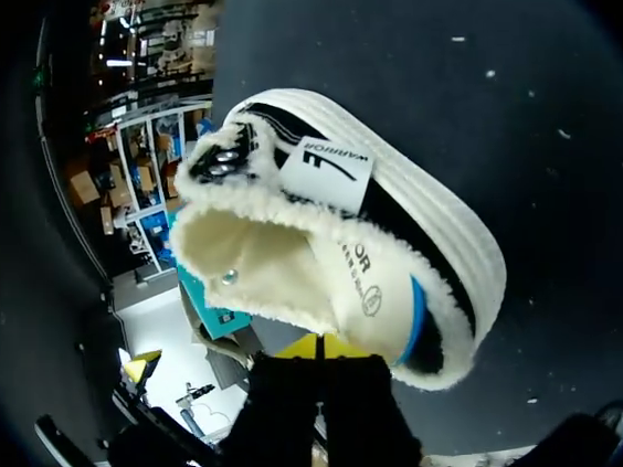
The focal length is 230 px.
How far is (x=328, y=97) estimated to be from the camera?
0.144 meters

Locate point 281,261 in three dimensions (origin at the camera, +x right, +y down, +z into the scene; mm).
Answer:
(-17, 15, 129)

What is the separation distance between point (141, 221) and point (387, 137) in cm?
329.5

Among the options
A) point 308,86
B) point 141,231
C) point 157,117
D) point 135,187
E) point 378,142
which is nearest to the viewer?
point 378,142

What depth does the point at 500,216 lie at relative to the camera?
76mm

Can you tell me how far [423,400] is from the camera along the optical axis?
138 mm

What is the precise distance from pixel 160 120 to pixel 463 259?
2.670m

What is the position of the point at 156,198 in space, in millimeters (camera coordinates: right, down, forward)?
(-1951, -466, 2422)

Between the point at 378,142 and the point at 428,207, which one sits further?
the point at 378,142

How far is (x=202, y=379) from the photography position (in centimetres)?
250.0

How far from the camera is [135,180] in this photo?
6.679ft

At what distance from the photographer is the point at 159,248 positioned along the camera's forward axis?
9.997 feet

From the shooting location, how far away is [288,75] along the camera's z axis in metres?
0.173

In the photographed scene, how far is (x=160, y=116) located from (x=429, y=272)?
2.649 m

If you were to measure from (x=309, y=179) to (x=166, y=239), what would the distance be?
3.604 metres

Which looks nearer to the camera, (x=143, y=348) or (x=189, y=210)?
(x=189, y=210)

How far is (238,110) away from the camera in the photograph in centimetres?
15.8
